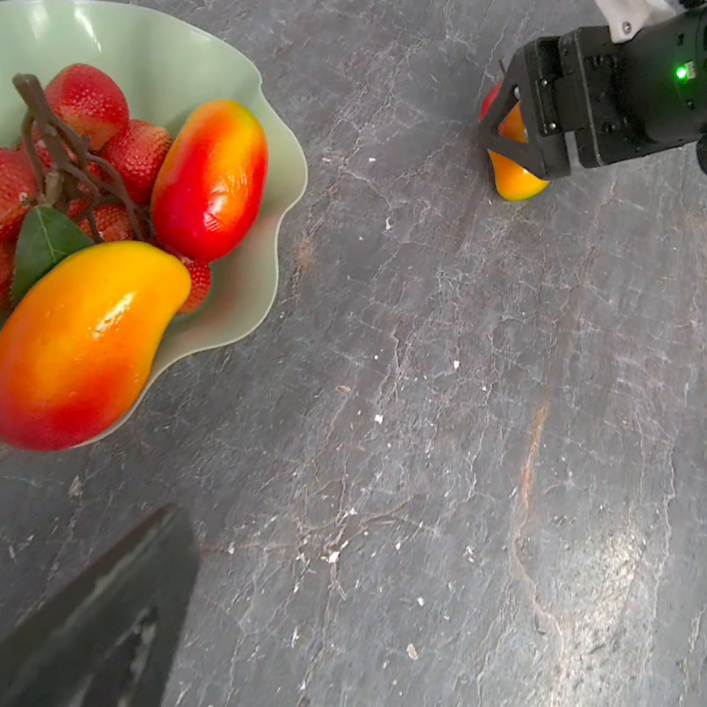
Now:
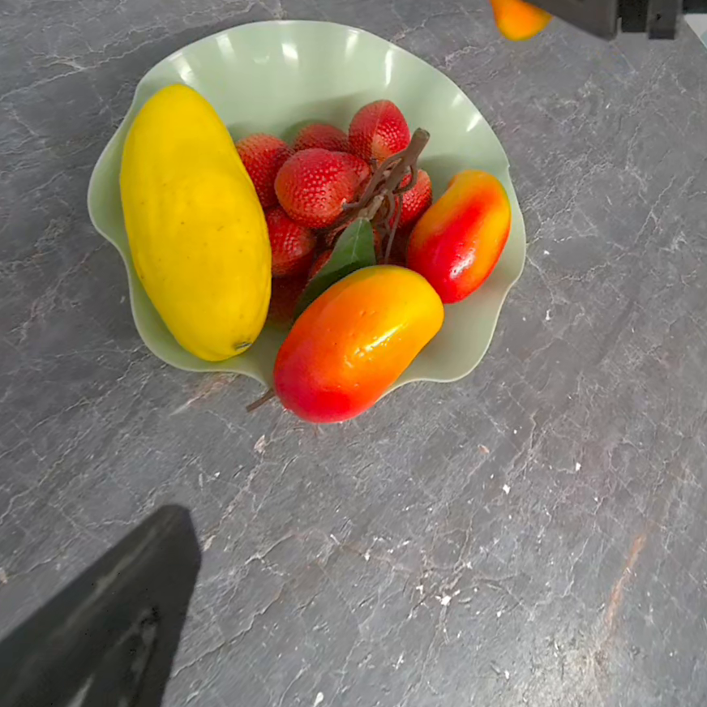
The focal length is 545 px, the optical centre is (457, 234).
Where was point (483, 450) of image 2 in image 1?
[343, 390]
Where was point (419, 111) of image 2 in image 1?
[147, 63]
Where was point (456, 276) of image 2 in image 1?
[213, 224]
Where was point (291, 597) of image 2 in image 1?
hidden
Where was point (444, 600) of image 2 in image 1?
[332, 557]
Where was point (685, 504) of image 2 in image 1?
[586, 354]
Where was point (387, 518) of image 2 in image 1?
[246, 502]
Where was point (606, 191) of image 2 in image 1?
[427, 69]
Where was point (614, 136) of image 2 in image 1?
[424, 8]
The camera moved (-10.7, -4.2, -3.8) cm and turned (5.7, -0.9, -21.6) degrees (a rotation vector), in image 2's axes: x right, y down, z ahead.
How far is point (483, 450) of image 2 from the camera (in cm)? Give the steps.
In image 1: (343, 390)
Lens distortion: small, but non-square pixels can throw off triangulation
Depth by eye ≈ 33.6 cm
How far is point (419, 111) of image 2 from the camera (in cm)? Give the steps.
In image 1: (147, 63)
Lens distortion: small, but non-square pixels can throw off triangulation
Depth by eye ≈ 37.0 cm
